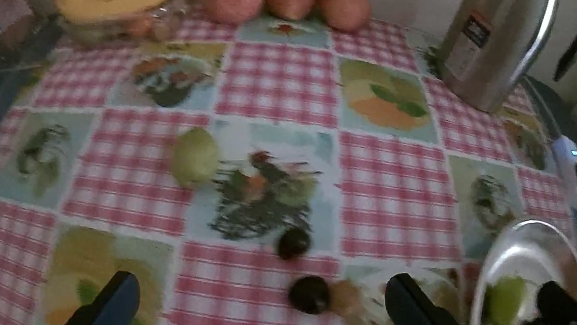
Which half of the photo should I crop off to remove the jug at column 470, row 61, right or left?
Right

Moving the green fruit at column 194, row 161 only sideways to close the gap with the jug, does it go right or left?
Right

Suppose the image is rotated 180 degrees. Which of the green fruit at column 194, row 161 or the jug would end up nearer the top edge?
The green fruit

